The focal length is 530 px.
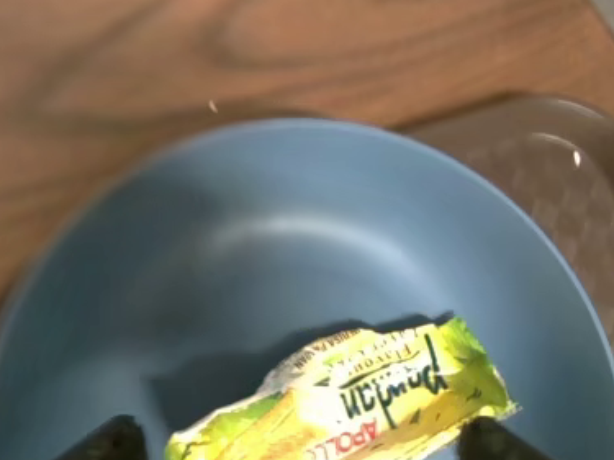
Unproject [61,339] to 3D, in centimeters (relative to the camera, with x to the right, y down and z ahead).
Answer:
(-9.1, 4.1, 19.2)

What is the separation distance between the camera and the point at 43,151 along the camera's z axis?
0.235 meters

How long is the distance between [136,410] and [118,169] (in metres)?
0.104

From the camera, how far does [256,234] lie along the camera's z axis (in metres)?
0.219

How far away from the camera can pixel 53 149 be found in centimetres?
23.6

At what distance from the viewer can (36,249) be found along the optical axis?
21.9cm

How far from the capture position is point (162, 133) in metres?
0.244

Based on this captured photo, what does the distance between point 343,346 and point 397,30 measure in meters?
0.172

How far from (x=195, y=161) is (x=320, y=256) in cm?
6.7

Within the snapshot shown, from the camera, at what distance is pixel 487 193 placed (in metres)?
0.214

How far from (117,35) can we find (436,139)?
0.162m

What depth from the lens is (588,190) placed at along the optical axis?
0.255m

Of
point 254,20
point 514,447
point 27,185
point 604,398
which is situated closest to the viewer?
point 514,447

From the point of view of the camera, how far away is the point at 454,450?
206mm

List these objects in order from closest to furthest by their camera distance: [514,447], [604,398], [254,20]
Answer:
[514,447] < [604,398] < [254,20]

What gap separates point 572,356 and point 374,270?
0.270 ft

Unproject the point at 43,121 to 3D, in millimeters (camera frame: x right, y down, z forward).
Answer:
(-119, -49, 240)

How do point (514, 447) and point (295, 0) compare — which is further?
point (295, 0)

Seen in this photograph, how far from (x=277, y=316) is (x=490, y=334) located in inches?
3.43

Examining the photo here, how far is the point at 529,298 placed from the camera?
21.2 centimetres

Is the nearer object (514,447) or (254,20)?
(514,447)

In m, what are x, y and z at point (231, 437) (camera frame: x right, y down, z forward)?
(-0.025, 0.069, 0.172)

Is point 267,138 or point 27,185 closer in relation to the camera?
point 267,138
